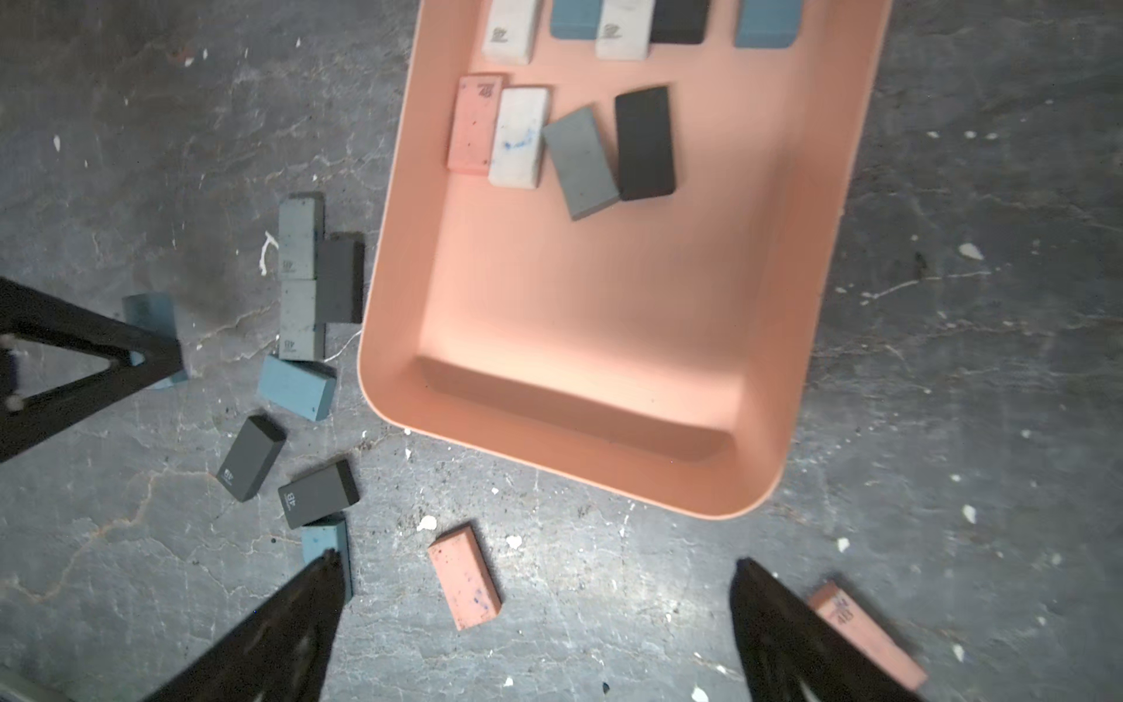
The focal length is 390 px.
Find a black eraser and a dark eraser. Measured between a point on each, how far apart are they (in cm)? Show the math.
Black eraser: at (321, 493), depth ≈ 23.0 cm
Dark eraser: at (645, 106), depth ≈ 18.5 cm
Difference across the image ≈ 25.6 cm
Depth difference = 23.0 - 18.5 = 4.5 cm
Straight-line distance = sqrt(difference across the image^2 + depth difference^2) = sqrt(25.6^2 + 4.5^2) = 26.0 cm
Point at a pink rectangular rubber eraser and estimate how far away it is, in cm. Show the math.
Pixel: (477, 93)
Edge pixels: (453, 119), (495, 126)
Span in pixels = sqrt((495 - 453)^2 + (126 - 119)^2) = 43 px
True span ≈ 2.3 cm
Distance from the camera = focal length * true span / span in pixels = 390 * 2.3 / 43 = 20.9 cm
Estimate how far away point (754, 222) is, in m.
0.187
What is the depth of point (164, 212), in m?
0.265
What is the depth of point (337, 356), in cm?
23.8
